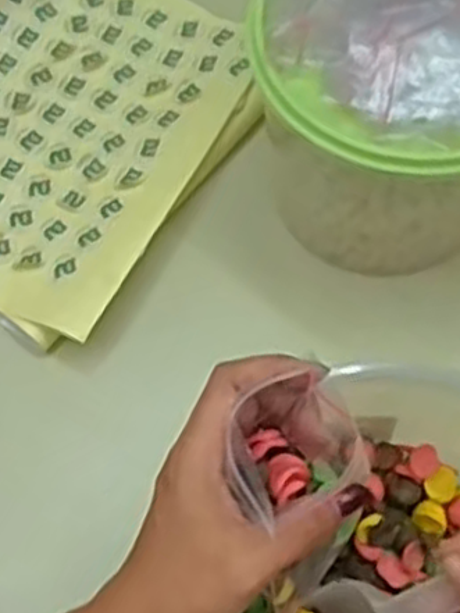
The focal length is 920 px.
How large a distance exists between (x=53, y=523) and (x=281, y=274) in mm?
258

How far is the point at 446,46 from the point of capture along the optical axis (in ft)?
1.786

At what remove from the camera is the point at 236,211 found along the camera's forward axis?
73.5 centimetres

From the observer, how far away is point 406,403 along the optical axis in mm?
594

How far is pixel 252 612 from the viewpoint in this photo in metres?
0.466

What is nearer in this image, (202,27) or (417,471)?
(417,471)

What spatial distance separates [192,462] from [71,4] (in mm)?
569

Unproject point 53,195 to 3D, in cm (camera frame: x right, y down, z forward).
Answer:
(-14.4, -9.0, 74.9)

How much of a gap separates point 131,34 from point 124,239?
0.221 metres

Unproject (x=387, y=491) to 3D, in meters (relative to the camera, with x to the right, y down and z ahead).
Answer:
(0.095, 0.112, 0.554)

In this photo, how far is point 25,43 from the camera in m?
0.817

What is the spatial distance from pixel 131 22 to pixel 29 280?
26.6 centimetres

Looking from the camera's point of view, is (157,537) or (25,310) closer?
(157,537)

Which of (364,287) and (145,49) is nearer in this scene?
(364,287)

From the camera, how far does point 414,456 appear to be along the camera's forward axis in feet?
1.813

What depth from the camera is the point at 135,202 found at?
72.4 cm

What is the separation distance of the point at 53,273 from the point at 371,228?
24.3cm

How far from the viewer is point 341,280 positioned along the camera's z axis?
725mm

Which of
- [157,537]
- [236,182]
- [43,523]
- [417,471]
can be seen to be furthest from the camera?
[236,182]

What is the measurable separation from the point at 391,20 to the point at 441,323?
0.817 feet

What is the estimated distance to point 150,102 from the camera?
77.7 cm

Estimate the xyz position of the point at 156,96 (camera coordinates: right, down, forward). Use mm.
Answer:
(-62, -176, 778)

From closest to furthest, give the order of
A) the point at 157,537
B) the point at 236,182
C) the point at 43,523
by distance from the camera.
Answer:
the point at 157,537, the point at 43,523, the point at 236,182
